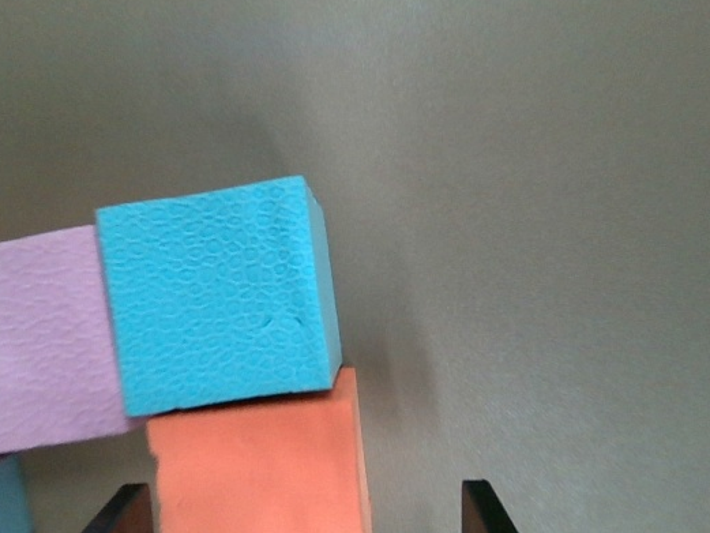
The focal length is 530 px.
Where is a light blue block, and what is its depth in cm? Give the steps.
Location: (220, 282)
Opposite edges: (206, 194), (238, 399)
Size in the image = sqrt((238 - 206)^2 + (399 - 194)^2) = 207 px
True size: about 5.7 cm
Depth = focal length * true size / size in the image = 530 * 5.7 / 207 = 14.6 cm
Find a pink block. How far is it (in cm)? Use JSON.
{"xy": [14, 371], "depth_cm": 14.5}
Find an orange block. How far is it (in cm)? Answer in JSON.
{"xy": [265, 500], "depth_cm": 14.5}
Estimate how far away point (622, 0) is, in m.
0.200
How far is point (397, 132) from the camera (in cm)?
20.3
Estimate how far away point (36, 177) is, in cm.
20.7
